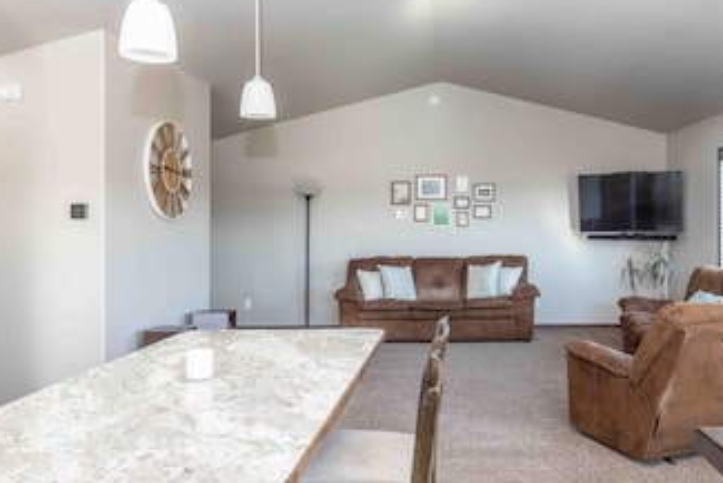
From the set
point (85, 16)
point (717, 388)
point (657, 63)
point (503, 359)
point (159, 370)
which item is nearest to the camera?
point (159, 370)

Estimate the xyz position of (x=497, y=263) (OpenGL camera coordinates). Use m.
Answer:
(1.60, -0.26, -7.52)

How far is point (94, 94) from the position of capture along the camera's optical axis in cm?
459

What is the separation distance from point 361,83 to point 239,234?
2.48m

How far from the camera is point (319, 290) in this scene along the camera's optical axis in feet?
27.0

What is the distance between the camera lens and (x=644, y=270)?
7592 millimetres

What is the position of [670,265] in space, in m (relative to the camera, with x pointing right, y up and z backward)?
(3.68, -0.29, -7.43)

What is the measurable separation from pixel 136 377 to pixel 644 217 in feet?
21.1

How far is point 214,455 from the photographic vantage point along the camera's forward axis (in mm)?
1283

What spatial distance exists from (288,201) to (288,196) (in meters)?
0.05

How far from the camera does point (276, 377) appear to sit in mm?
1930

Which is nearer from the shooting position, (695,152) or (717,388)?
(717,388)

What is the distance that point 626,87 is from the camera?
20.0 feet

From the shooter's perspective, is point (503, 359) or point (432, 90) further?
point (432, 90)

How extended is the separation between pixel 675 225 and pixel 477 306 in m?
2.42

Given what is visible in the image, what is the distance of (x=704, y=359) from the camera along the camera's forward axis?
307 cm

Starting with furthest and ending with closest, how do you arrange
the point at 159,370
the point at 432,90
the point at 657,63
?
the point at 432,90, the point at 657,63, the point at 159,370

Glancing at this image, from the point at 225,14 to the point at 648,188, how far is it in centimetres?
497

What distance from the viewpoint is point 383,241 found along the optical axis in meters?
8.15

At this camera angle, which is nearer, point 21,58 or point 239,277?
point 21,58

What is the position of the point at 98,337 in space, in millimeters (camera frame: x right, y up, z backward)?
(-1676, -622, -4624)

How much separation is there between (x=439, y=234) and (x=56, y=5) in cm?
504

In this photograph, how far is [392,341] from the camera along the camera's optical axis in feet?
23.3
